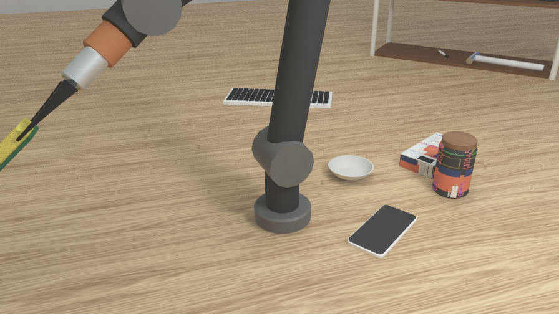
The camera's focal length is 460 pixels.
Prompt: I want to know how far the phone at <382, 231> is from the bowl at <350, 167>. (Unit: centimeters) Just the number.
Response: 26.6

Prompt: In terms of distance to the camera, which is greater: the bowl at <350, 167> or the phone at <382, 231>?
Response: bowl

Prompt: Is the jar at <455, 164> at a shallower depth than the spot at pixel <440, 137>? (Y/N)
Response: Y

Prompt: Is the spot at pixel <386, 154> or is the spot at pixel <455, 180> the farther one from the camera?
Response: spot at pixel <386, 154>

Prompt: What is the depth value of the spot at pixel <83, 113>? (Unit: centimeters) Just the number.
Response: 147.8

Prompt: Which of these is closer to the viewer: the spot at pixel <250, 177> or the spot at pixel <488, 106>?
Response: spot at pixel <250, 177>

